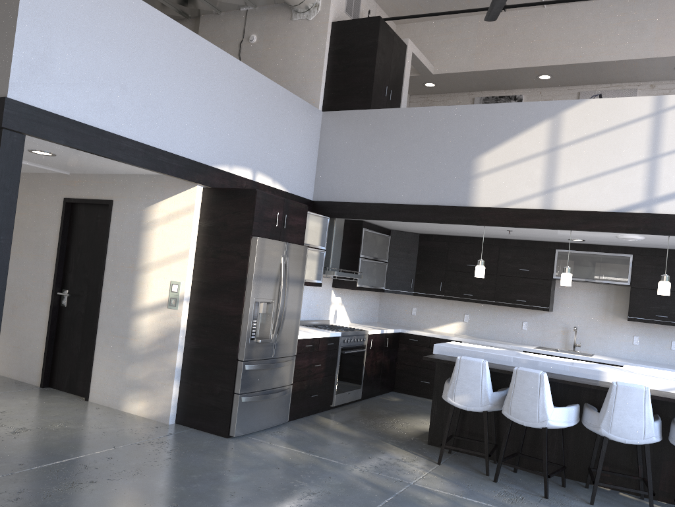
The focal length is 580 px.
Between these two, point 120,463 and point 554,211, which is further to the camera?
point 554,211

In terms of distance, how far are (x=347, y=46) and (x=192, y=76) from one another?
2.58 metres

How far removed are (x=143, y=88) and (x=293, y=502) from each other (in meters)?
3.35

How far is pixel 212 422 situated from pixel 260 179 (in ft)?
8.22

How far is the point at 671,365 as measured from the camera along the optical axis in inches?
282

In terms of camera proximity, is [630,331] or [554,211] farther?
[630,331]

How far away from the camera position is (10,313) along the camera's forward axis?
21.4 ft

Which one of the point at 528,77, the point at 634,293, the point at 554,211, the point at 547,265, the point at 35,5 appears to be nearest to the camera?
the point at 35,5

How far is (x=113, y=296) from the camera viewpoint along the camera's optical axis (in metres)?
5.77

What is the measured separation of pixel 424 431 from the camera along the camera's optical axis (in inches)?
241

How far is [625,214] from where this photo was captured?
5.45m

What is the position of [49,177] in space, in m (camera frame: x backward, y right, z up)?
(-6.39, -3.15, 0.92)

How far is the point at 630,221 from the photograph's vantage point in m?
5.42

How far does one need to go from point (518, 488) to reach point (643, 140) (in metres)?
3.35

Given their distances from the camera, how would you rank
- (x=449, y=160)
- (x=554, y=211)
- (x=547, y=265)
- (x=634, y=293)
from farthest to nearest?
(x=547, y=265) > (x=634, y=293) > (x=449, y=160) > (x=554, y=211)

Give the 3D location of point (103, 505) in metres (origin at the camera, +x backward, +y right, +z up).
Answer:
(-3.44, -1.38, -1.43)

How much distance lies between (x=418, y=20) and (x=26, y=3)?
6116 mm

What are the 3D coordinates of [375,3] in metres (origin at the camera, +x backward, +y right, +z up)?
(-8.24, 0.53, 3.64)

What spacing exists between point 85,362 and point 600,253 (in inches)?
243

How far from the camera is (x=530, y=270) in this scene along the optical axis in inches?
306

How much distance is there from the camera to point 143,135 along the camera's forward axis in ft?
15.6

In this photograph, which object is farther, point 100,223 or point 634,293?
point 634,293

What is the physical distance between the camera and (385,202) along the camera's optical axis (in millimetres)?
6658
